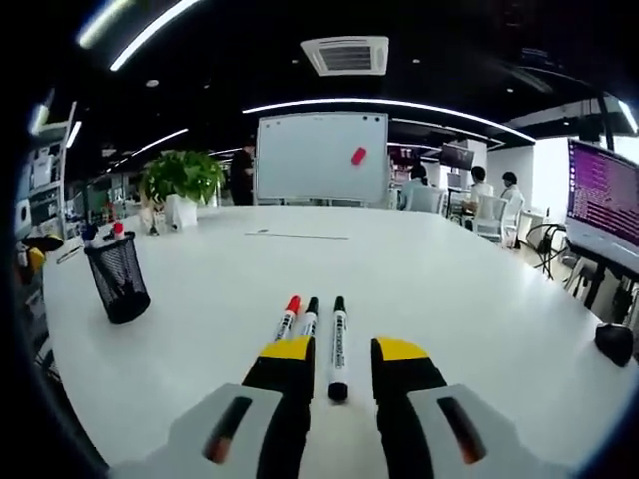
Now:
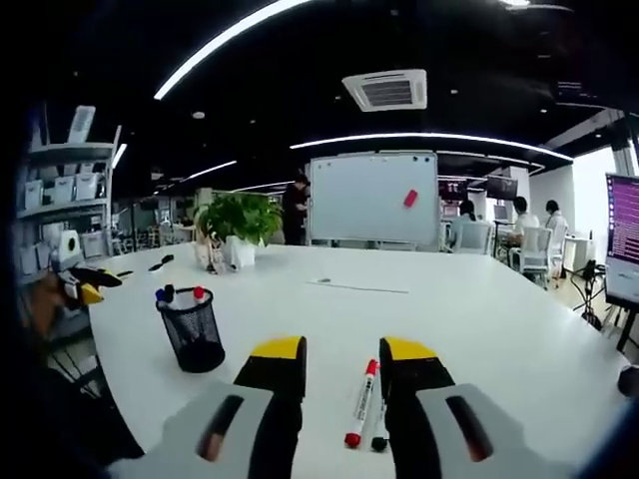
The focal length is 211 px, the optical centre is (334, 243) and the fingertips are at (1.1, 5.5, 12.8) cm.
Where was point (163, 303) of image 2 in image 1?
[86, 243]
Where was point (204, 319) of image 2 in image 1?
[126, 261]
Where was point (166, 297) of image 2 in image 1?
[89, 236]
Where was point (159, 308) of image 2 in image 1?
[85, 252]
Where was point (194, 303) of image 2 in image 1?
[113, 240]
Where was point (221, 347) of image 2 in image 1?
[146, 296]
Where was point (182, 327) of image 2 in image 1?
[106, 272]
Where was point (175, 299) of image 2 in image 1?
[97, 237]
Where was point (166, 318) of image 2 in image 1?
[92, 263]
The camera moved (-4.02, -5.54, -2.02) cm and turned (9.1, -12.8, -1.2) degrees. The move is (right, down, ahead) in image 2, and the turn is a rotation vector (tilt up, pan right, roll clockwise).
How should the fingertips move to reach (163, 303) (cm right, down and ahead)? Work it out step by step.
Same point in image 1: (86, 243)
Lens distortion: too large to triangulate
Depth by eye: about 18.2 cm
Right of the camera: about -20.6 cm
Down from the camera: about 7.2 cm
Offset = (right, down, depth) - fingertips = (-20.6, 7.2, 18.2) - (1.1, 5.5, 12.8) = (-21.7, 1.7, 5.4) cm
Between the fingers? no
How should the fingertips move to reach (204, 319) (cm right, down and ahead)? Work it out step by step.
Same point in image 1: (126, 261)
Lens distortion: too large to triangulate
Depth by eye: about 21.9 cm
Right of the camera: about -16.7 cm
Down from the camera: about 9.7 cm
Offset = (right, down, depth) - fingertips = (-16.7, 9.7, 21.9) - (1.1, 5.5, 12.8) = (-17.8, 4.2, 9.1) cm
Between the fingers? no
